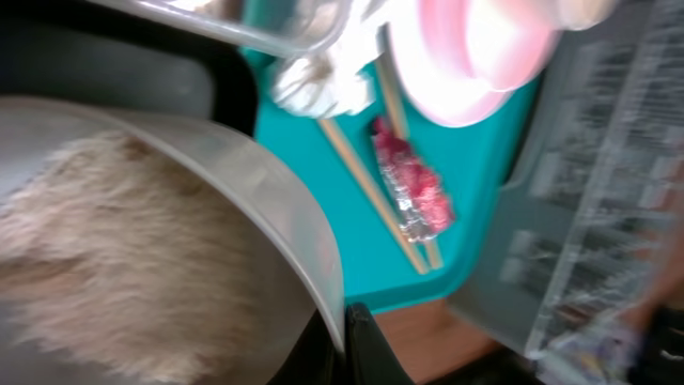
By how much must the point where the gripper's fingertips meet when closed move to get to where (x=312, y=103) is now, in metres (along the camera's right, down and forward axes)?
(-0.016, -0.083, 0.095)

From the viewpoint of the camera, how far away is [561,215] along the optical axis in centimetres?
33.8

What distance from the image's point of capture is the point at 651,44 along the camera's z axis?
295 mm

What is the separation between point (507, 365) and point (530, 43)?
48.8 cm

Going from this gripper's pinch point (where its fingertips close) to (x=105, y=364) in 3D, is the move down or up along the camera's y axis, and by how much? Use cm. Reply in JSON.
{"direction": "down", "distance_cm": 2.6}

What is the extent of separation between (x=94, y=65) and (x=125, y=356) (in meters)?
0.129

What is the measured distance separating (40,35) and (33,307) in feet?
0.375

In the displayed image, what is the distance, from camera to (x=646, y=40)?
29.8cm

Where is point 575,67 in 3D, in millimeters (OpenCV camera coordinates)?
(227, -123, 335)

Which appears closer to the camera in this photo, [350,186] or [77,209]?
[77,209]

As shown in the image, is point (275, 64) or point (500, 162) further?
point (500, 162)

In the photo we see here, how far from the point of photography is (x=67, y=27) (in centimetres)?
15.0

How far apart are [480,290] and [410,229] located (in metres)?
0.147

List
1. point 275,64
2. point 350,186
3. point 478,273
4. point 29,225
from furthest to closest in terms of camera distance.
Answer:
point 478,273 → point 350,186 → point 275,64 → point 29,225

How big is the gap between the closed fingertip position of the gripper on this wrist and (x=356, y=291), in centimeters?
22.8

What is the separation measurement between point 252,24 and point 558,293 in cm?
36.3

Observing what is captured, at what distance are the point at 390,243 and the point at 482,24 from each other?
7.54 inches

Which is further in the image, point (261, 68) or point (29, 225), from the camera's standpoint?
point (261, 68)

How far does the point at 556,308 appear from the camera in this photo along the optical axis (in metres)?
0.366

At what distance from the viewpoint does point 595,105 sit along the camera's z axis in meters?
0.323

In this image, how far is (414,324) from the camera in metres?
0.397

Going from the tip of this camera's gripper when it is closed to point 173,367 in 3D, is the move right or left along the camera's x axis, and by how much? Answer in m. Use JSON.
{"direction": "left", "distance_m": 0.061}

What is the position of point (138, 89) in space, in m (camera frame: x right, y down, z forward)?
(-0.103, -0.052, 0.173)

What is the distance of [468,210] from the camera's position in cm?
38.5

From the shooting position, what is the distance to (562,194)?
13.36 inches

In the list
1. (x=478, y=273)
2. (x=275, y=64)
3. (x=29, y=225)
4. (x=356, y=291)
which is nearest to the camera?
(x=29, y=225)

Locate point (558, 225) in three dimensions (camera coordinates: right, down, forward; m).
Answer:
(0.212, 0.031, 0.340)
